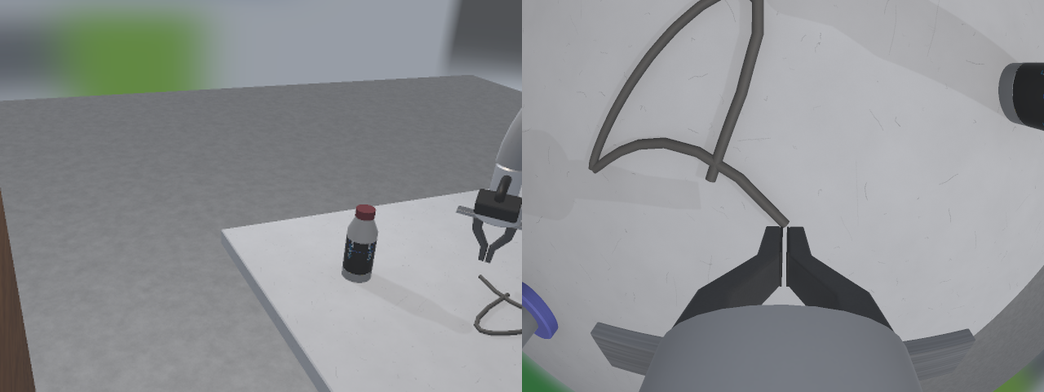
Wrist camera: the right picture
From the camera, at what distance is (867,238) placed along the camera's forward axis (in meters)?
0.178

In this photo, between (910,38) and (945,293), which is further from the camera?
(945,293)

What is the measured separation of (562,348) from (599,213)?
0.306 metres

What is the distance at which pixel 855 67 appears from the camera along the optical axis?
13.7 cm

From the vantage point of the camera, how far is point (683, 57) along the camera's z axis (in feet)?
0.441

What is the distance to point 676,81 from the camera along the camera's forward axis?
140 millimetres

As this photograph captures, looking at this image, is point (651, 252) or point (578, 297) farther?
point (578, 297)

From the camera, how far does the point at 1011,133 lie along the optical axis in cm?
14.7

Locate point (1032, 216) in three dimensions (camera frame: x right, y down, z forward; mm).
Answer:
(237, 20, 173)

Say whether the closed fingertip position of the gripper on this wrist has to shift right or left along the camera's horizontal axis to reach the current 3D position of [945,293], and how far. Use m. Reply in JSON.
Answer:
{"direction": "right", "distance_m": 0.146}

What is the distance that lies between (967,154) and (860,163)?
0.082 metres

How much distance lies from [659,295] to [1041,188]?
0.357 m

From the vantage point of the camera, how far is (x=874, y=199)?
0.167 m

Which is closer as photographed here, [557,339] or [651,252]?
[651,252]

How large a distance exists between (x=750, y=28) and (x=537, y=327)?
0.417m

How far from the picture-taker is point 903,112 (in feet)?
0.480

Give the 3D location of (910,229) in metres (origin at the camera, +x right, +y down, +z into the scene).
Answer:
(0.092, 0.024, 0.175)

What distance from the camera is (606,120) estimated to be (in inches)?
5.54

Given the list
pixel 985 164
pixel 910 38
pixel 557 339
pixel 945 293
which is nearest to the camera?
pixel 910 38

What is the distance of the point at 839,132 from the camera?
152 millimetres

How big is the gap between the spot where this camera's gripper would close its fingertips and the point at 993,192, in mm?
170

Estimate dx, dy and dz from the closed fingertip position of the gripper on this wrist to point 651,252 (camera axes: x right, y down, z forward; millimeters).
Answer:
(-102, 20, 54)

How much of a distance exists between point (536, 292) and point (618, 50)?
30.4cm

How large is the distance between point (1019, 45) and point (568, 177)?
1.196ft

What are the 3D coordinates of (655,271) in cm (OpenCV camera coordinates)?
(-10.1, 6.0, 19.0)

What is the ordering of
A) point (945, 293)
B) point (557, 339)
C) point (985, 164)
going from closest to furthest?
point (985, 164), point (945, 293), point (557, 339)

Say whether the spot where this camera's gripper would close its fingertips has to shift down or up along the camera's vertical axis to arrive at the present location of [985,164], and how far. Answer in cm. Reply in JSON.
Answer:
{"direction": "up", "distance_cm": 4.6}
